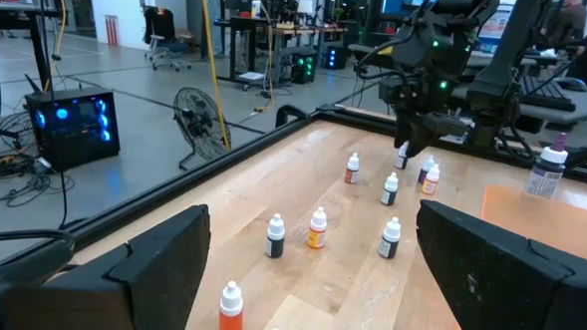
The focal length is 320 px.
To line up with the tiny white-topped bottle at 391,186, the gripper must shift right.
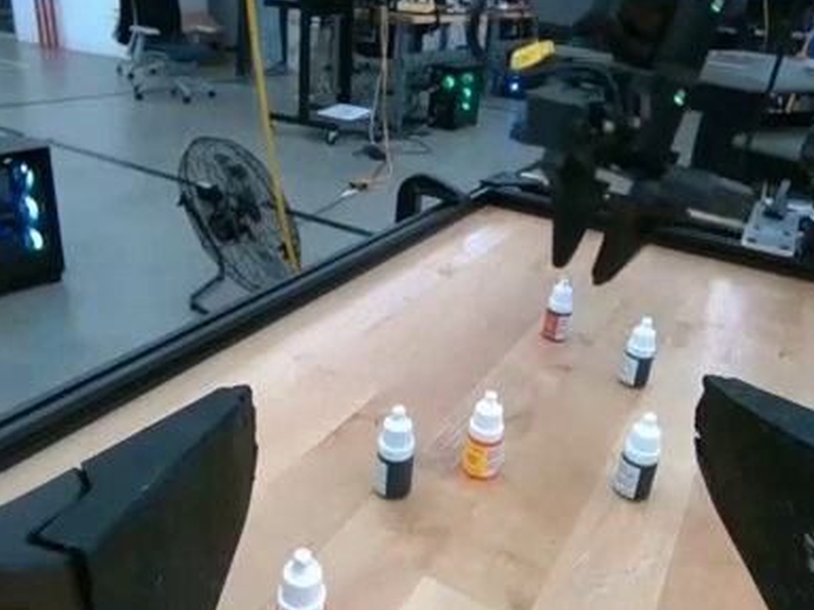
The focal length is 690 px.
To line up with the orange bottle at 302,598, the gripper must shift left.
